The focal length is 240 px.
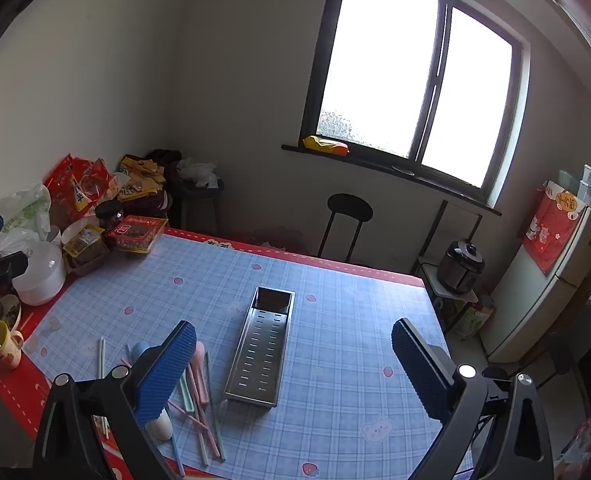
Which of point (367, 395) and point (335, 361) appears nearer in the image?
point (367, 395)

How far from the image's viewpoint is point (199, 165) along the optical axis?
1167 millimetres

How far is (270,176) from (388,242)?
0.865 m

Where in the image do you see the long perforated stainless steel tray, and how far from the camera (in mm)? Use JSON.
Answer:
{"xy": [259, 351], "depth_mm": 454}

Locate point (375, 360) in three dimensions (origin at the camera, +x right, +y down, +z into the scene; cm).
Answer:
(18.2, 27.0, 47.4)

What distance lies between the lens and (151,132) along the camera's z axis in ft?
3.647

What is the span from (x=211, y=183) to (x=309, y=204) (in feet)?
1.911

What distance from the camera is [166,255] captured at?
2.135 feet

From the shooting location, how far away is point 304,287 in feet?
2.120

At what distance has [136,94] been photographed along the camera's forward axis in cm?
86.4

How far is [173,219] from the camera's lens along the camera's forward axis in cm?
123.8

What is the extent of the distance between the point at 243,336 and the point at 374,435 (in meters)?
0.338

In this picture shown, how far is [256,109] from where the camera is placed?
1.182m

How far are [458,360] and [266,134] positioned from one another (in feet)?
6.483

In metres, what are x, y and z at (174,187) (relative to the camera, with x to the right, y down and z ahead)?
(-0.606, -0.272, 1.090)

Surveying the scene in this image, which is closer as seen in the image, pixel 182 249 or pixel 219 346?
pixel 219 346

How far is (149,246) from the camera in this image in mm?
602

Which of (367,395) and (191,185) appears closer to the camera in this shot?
(367,395)
